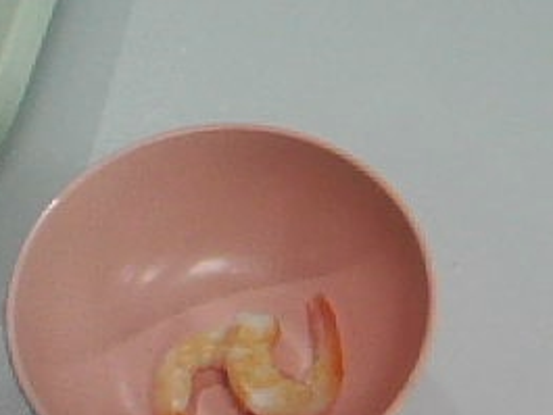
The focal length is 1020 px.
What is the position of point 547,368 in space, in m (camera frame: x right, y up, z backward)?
(0.099, -0.059, -0.371)

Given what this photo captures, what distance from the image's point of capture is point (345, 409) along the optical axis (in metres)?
0.344

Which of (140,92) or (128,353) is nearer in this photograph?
(128,353)

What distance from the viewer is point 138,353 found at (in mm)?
363

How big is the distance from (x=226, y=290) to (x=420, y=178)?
0.099m

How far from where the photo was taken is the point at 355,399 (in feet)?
1.130

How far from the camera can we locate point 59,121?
44.2 cm

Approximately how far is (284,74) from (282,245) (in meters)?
0.108

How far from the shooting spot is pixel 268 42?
1.531ft

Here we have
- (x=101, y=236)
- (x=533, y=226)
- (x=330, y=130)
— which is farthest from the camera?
(x=330, y=130)

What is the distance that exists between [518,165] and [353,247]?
10.1cm

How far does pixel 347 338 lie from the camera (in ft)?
1.183

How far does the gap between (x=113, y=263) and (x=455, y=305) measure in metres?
0.129

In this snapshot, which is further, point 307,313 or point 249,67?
point 249,67

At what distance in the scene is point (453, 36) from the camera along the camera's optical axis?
1.529 feet

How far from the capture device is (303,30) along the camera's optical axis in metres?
0.471

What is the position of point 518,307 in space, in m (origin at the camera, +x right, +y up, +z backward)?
(0.092, -0.038, -0.385)

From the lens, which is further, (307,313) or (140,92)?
(140,92)

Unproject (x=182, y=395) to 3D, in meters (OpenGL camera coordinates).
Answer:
(-0.032, -0.065, -0.353)

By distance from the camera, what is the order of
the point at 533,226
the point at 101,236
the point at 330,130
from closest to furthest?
the point at 101,236
the point at 533,226
the point at 330,130

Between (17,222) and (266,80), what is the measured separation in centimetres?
12.3

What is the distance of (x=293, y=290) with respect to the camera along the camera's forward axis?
375 millimetres

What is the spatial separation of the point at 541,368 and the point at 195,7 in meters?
0.229
